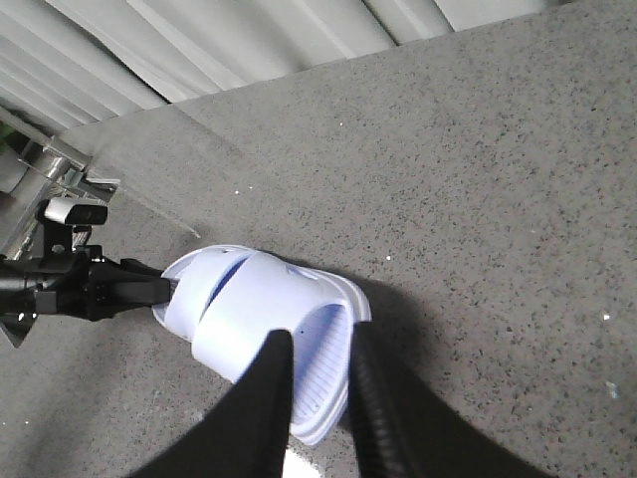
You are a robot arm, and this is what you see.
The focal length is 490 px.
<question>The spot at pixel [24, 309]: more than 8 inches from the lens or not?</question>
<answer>yep</answer>
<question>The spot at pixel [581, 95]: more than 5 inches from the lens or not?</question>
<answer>yep</answer>
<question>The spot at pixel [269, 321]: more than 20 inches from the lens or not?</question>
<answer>nope</answer>
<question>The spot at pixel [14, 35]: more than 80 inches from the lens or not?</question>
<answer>nope</answer>
